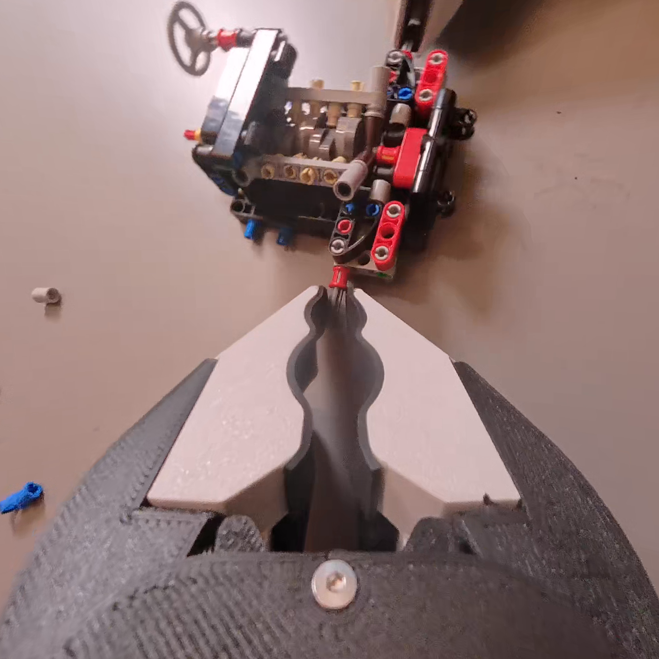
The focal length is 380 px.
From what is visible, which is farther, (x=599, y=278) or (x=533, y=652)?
(x=599, y=278)

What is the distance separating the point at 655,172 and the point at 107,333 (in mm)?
238

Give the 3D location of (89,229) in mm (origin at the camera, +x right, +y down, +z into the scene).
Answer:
(-120, -50, 192)

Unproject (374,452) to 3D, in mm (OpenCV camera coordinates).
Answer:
(9, 24, 73)

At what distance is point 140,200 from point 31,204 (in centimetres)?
6.6

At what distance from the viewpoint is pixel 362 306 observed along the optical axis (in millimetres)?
118

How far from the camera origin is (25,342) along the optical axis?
7.27 inches

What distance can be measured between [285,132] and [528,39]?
0.395ft

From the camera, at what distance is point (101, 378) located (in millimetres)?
172

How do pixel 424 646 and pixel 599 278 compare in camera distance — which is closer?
pixel 424 646

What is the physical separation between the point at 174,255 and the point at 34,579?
0.14 meters

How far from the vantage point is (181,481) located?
0.07 meters

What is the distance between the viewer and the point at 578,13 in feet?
0.53

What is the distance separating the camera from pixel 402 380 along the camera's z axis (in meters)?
0.09

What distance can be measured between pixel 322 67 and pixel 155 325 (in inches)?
5.84

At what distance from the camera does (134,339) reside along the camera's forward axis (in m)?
0.17

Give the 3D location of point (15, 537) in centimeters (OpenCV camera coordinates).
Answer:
(-13.2, 8.8, 16.3)

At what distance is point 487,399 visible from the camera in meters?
0.08

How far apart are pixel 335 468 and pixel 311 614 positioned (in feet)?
0.32

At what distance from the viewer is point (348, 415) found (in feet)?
0.48
